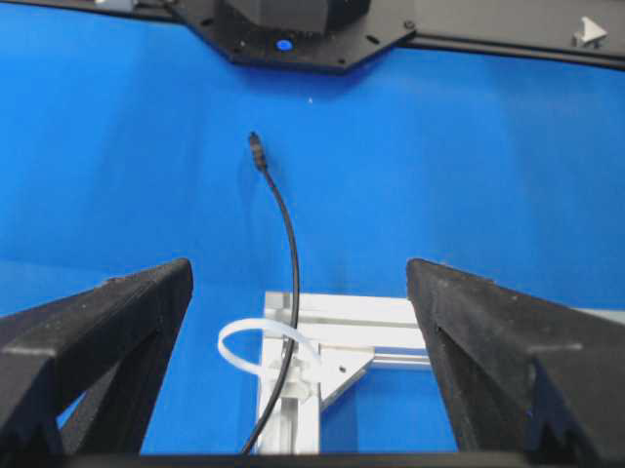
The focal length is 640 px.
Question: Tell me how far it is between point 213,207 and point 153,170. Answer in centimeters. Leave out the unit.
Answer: 5.0

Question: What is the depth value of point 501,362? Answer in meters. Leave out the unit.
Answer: 0.101

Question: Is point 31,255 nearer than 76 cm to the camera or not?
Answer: yep

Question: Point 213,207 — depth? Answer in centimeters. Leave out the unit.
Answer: 40.2

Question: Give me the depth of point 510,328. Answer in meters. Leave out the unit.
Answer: 0.101

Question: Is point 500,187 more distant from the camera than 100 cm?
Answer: nope

